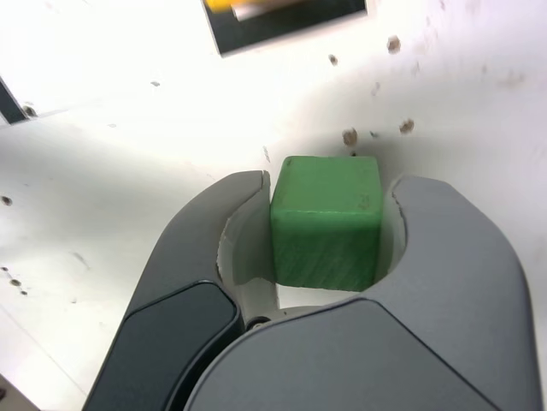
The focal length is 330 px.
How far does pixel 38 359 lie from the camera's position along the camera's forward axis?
0.456 m

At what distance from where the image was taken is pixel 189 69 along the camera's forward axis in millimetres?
233

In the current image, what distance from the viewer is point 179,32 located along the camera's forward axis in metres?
0.221

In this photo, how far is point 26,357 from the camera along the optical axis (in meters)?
0.457

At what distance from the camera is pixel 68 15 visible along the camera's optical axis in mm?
223

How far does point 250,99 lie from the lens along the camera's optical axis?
23.9cm

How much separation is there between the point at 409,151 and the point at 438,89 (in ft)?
0.151

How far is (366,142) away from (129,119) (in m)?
0.181

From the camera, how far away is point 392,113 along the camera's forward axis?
9.17 inches

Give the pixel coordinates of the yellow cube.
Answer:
(222, 4)

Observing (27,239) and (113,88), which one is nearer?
(113,88)

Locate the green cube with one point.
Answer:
(324, 219)

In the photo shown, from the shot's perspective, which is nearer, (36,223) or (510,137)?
(510,137)

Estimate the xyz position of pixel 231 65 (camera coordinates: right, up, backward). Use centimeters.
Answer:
(-2.7, 9.6, -22.8)

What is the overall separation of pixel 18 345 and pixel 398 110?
1.774ft

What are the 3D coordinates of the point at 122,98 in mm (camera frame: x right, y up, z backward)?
(-111, 81, -249)

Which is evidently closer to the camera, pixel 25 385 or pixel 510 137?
pixel 510 137

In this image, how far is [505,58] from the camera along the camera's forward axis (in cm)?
20.8

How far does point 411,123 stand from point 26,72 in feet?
0.936
